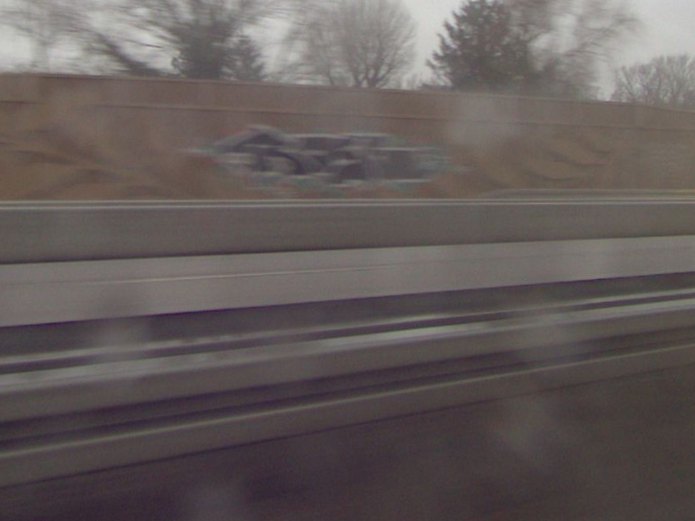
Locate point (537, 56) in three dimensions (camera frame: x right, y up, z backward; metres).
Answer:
(10.69, 11.27, -51.58)

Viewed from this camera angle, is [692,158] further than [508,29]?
No

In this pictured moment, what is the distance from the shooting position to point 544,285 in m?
5.47

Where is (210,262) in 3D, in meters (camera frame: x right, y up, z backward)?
(-0.53, -0.01, -3.36)

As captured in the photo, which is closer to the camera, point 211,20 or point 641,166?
point 641,166

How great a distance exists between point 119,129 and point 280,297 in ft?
71.0

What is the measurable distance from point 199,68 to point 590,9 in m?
21.5

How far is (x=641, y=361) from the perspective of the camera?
4.76 meters

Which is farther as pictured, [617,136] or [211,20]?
[211,20]

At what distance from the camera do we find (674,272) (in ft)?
21.5

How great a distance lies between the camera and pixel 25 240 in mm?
2787

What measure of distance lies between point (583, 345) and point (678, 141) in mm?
34368

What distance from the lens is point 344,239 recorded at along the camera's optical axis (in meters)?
3.70

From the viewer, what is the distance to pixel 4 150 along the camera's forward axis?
22827 mm

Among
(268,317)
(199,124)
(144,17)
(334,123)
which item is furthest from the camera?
(144,17)

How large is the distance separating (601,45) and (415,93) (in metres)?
11.5

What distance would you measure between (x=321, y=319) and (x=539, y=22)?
165 feet

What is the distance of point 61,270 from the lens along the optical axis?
9.35 feet

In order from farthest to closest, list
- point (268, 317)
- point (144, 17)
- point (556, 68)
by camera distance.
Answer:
point (556, 68)
point (144, 17)
point (268, 317)

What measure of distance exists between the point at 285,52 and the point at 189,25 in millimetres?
5683

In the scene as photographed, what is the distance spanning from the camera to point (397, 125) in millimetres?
29463

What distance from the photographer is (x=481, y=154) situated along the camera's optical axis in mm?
31316

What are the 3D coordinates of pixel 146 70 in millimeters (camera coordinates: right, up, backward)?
(-9209, 8333, -39038)
